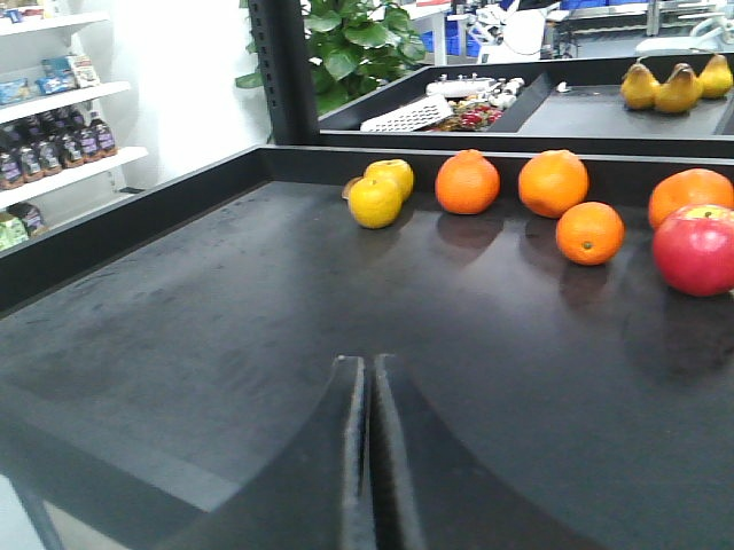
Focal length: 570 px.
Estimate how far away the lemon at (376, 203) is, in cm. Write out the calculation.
Actual size ≈ 8.4 cm
Opposite edges: (348, 203), (401, 203)
Size in the image = 401 − 348 = 53 px
Depth = focal length × actual size ÷ size in the image = 570 × 8.4 ÷ 53 = 90.3 cm
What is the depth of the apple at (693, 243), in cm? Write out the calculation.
Actual size ≈ 9.5 cm
Opposite edges: (693, 205), (693, 295)
Size in the image = 295 − 205 = 90 px
Depth = focal length × actual size ÷ size in the image = 570 × 9.5 ÷ 90 = 60.2 cm
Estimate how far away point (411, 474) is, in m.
0.075
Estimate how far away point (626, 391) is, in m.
0.493
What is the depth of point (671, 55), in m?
1.420
